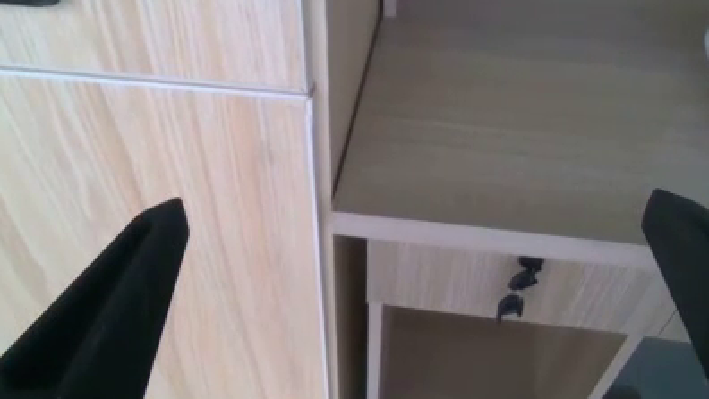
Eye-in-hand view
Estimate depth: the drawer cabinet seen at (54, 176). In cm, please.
56 centimetres.
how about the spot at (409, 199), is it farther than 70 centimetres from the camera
No.
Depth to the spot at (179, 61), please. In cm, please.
44 centimetres.
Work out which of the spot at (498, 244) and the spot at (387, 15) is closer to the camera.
The spot at (498, 244).
